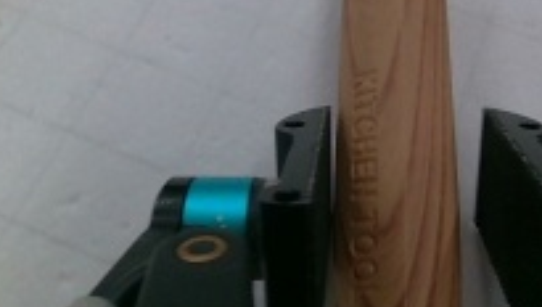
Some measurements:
### How far into the scene is the wooden handle located at x=400, y=78, counting from the camera?
roughly 0.086 m

### Distance of point x=175, y=152 from the lens?
roughly 0.118 m

### Estimate the true distance between point x=530, y=197 and the wooden handle located at x=400, y=78.
roughly 0.027 m

### How far is point x=175, y=152 away from point x=469, y=205?
roughly 0.058 m

### i need the depth for point x=88, y=125
roughly 0.121 m

### Point x=469, y=205 is how far from the camera?
roughly 0.097 m

